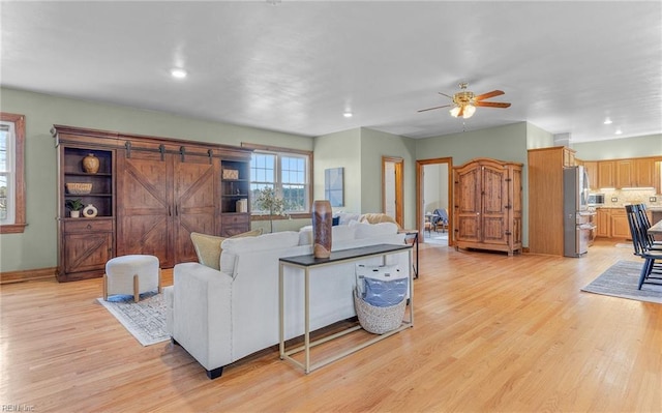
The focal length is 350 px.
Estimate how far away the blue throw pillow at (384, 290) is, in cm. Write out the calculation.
Edges: (362, 292), (407, 292)
Actual size ≈ 37.3 cm
Size in pixels = 407 − 362 = 45 px
Distance = focal length × actual size / size in pixels = 350 × 37.3 / 45 = 290.1 cm
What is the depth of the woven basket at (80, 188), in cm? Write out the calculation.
Edges: (66, 188), (92, 188)
Actual size ≈ 38.4 cm
Size in pixels = 92 − 66 = 26 px
Distance = focal length × actual size / size in pixels = 350 × 38.4 / 26 = 516.9 cm
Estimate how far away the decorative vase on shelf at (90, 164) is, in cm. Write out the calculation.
Edges: (90, 153), (90, 173)
Actual size ≈ 30.8 cm
Size in pixels = 173 − 153 = 20 px
Distance = focal length × actual size / size in pixels = 350 × 30.8 / 20 = 539.0 cm
